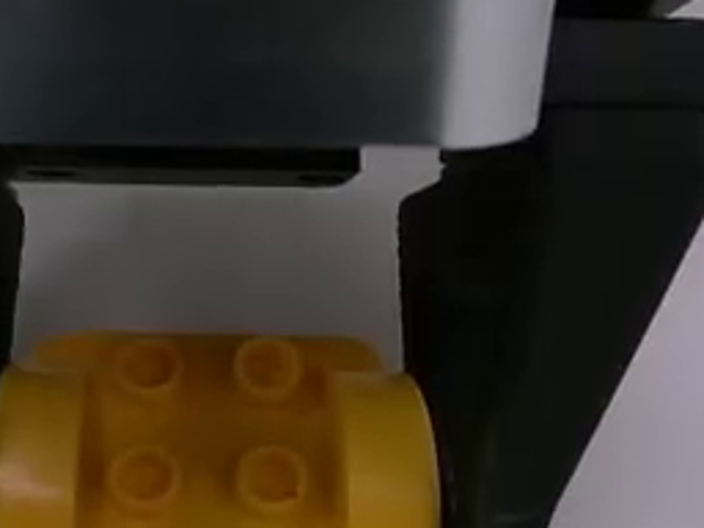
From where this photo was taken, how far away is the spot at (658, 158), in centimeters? 11.1 cm.
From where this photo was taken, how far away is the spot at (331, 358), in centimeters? 13.9 cm.
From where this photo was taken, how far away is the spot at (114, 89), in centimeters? 8.4 cm.
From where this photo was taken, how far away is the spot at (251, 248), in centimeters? 19.2 cm.
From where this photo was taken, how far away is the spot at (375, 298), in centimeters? 19.0 cm.
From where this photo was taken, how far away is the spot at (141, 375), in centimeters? 13.0 cm.
